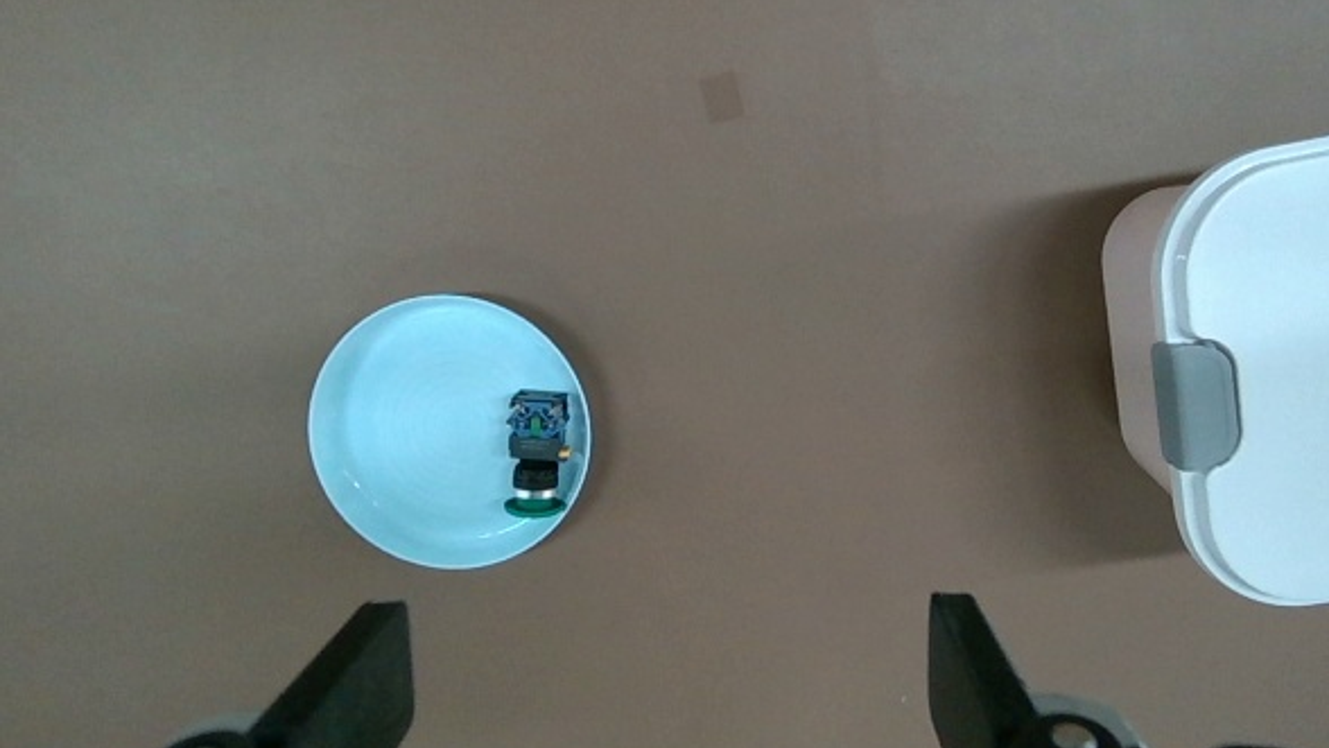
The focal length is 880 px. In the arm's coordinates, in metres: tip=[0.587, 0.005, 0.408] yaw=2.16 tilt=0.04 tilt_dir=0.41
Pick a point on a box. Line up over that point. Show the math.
Box: pixel (1309, 387)
Spot straight below the gripper: (720, 293)
Error right in the image: about 0.289 m
Error up in the image: about -0.028 m
Image right, in the arm's axes = (cos(yaw), sin(yaw)) = (cos(2.16), sin(2.16)) = (-0.556, 0.831)
Image up, in the arm's axes = (-sin(yaw), cos(yaw)) = (-0.831, -0.556)
Move = error right * image right + error up * image up = 0.289 * (-0.556, 0.831) + (-0.028) * (-0.831, -0.556) = (-0.137, 0.256) m
Target = tip + move = (0.587, 0.005) + (-0.137, 0.256) = (0.450, 0.261) m
Distance to move = sqrt((-0.137)^2 + 0.256^2) = 0.290 m
Lined up before moving (within 0.02 m)? 0.290 >= 0.02, so no
